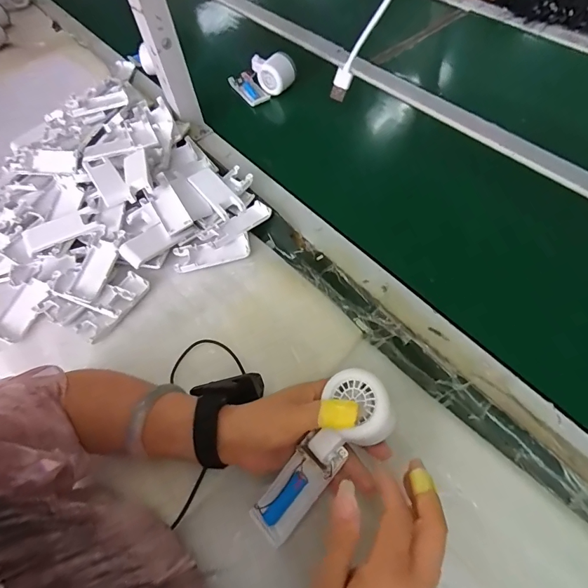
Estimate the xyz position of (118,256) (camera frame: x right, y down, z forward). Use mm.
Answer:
(-232, -50, 516)

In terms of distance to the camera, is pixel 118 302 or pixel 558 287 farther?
pixel 558 287

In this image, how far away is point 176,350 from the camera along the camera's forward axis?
46.2cm

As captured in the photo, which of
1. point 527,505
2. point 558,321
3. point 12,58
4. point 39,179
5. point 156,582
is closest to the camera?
point 156,582

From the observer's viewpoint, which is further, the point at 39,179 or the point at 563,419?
the point at 39,179

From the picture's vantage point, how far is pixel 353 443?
34.4 centimetres

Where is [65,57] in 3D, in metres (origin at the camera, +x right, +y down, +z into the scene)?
(-0.514, -0.533, 0.876)

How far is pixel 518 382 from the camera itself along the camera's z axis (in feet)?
1.382

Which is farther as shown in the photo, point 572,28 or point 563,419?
point 572,28

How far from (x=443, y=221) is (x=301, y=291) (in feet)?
1.503

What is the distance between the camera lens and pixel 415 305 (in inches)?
18.89

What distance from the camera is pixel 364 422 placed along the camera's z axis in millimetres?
310

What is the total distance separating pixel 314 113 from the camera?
82.3 cm

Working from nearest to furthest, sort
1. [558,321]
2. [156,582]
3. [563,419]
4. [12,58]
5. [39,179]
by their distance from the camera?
[156,582], [563,419], [39,179], [558,321], [12,58]

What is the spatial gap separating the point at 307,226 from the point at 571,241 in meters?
0.523

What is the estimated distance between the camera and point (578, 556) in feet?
1.096

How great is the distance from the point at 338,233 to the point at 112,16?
1334 millimetres

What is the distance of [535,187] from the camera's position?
723 millimetres

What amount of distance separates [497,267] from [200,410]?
0.682m

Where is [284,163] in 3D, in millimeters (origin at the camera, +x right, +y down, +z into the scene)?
(-22, -298, 888)

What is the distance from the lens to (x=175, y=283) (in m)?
0.520

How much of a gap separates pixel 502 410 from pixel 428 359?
88 millimetres

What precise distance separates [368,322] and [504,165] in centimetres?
48.0
